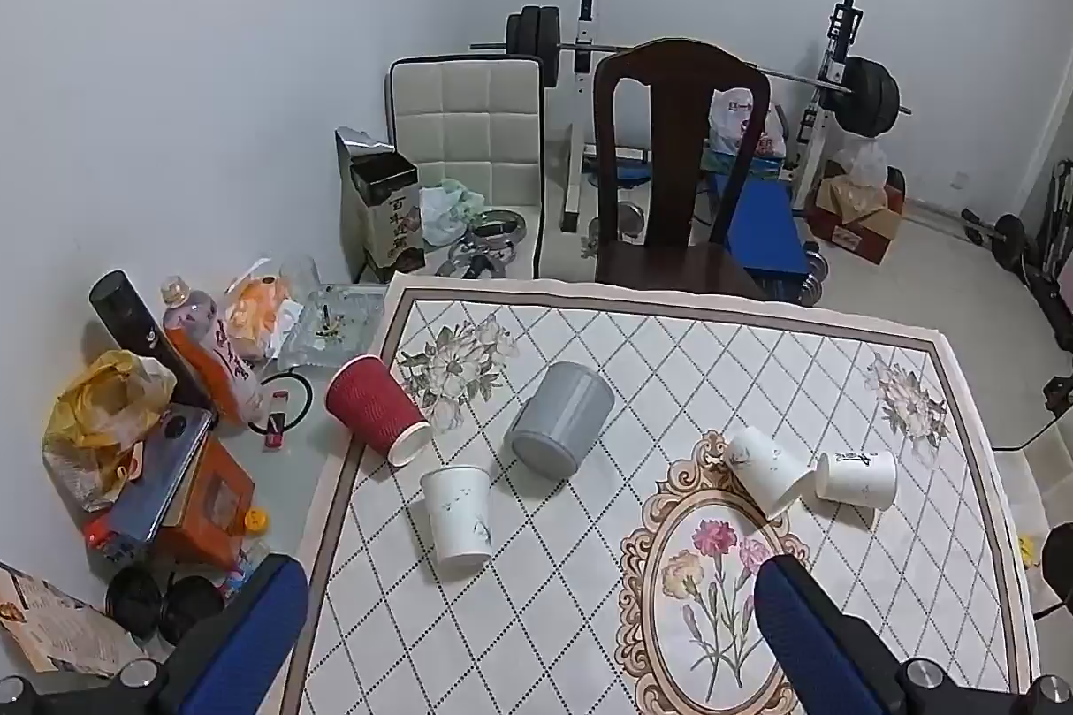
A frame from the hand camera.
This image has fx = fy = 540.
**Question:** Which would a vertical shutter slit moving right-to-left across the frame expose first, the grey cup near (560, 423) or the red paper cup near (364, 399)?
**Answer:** the grey cup

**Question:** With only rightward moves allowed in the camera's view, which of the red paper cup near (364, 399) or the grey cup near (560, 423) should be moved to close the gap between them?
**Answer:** the red paper cup

